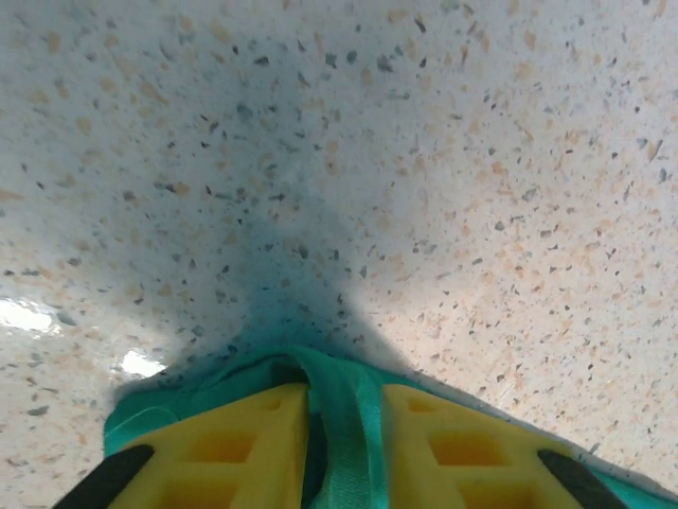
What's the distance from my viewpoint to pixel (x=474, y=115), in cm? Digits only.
10.1
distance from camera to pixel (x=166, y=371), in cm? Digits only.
10.3
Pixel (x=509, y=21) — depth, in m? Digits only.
0.095
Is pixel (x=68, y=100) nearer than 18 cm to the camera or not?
yes
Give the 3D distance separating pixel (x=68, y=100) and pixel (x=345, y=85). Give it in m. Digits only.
0.056
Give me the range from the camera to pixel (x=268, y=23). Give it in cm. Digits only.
8.3
